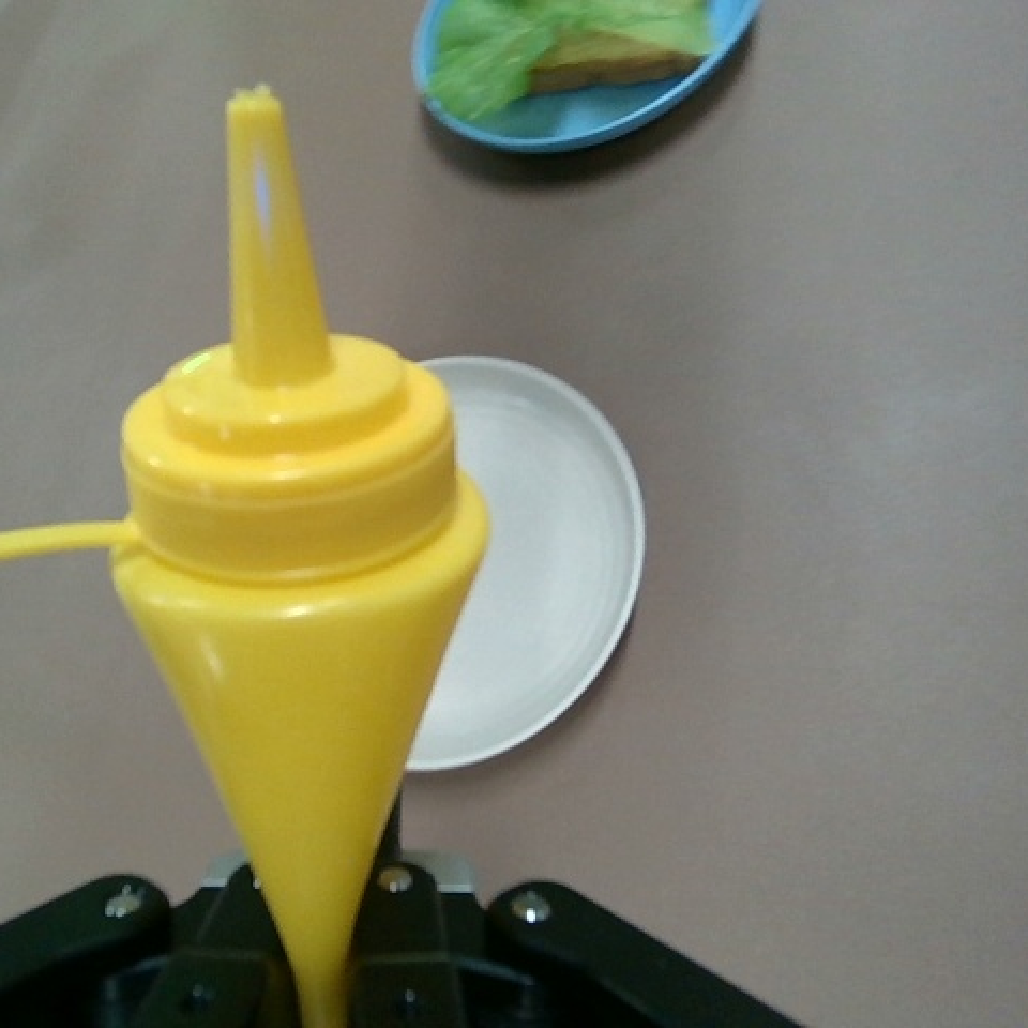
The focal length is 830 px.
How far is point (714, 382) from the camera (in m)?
0.386
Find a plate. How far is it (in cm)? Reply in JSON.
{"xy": [551, 600], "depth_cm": 37.5}
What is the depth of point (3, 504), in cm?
54.4
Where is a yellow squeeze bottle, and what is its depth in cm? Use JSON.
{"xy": [294, 572], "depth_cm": 9.0}
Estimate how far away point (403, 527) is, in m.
0.093
